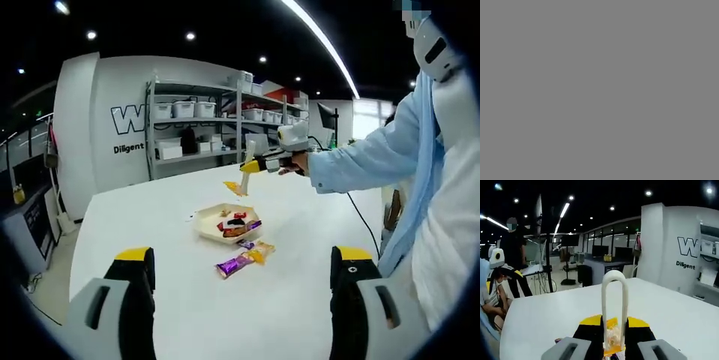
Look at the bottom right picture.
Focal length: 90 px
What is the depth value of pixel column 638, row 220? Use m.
3.008
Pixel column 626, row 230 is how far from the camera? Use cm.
357.0
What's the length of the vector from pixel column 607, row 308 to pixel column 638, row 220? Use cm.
359.9
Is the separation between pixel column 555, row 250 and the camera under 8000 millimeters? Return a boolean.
True
